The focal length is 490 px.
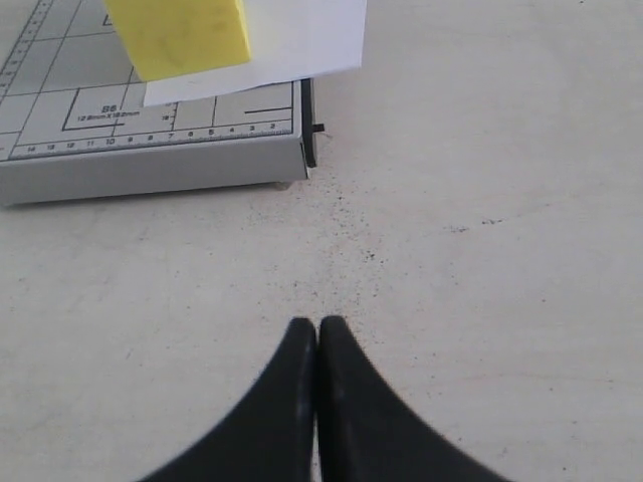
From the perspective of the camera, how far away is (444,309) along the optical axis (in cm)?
21.3

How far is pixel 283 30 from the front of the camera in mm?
282

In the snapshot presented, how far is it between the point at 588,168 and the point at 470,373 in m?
0.124

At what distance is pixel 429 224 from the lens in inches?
9.41

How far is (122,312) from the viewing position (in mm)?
231

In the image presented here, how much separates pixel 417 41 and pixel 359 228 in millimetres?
151

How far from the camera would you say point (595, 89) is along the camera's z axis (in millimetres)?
279

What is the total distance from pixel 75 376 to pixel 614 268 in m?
0.237

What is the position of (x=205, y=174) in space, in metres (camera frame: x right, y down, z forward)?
(-0.058, -0.024, 0.251)

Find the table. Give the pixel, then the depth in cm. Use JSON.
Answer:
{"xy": [352, 237], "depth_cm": 24.0}

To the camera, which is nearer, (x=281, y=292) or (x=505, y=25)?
(x=281, y=292)

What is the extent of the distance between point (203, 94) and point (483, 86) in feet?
0.525

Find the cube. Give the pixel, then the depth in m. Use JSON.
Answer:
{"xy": [182, 36], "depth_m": 0.249}

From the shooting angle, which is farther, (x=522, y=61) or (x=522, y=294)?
(x=522, y=61)

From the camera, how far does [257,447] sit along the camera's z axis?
0.217ft

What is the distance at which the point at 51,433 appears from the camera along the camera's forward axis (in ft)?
0.665

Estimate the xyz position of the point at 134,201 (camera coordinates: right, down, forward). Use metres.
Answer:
(-0.101, -0.011, 0.270)

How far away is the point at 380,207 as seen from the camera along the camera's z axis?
0.249m

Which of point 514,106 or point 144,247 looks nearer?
point 144,247
